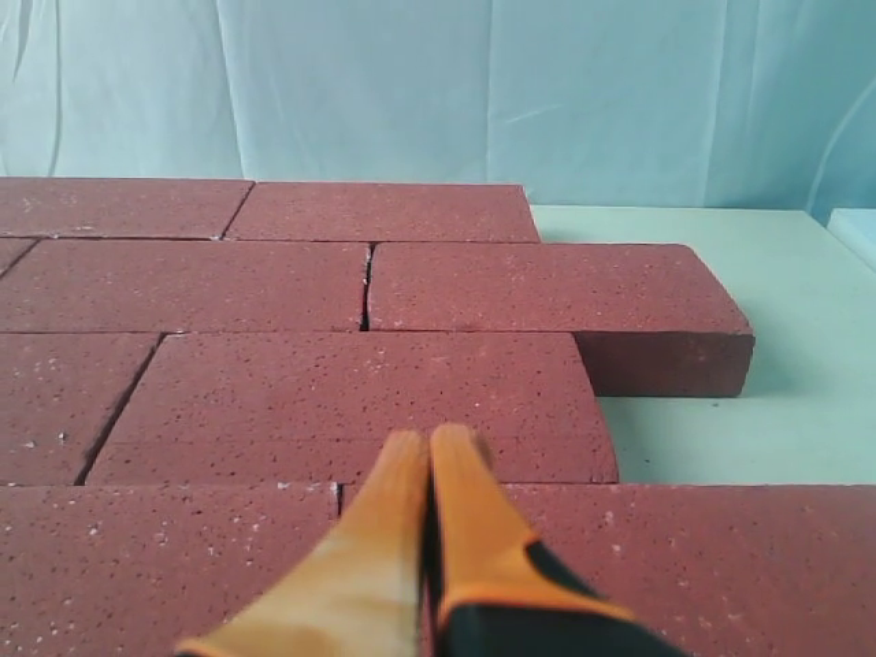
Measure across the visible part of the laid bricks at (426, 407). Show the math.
Actual span ≈ 23.4 cm
Opposite edges: (125, 408), (597, 407)
Span in the image = √((597 - 125)² + (408 - 407)²) = 472 px
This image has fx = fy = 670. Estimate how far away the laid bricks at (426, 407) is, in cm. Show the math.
Depth = focal length · actual span / span in the image = 670 · 23.4 / 472 = 33.2 cm
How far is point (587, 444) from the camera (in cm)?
32.0
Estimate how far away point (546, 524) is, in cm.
27.8
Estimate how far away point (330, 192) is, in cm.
57.4
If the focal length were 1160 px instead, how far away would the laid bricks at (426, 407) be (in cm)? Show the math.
Depth = focal length · actual span / span in the image = 1160 · 23.4 / 472 = 57.5 cm
